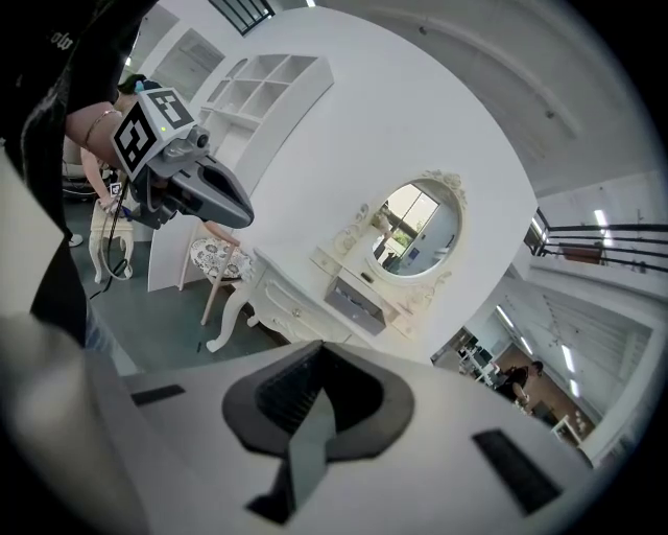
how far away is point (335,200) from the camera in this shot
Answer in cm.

86.0

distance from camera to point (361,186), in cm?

80.4

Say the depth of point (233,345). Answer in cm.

89.2

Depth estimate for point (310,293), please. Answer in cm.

51.7

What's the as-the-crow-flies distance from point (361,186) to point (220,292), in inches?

51.4

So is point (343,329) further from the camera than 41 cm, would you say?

yes

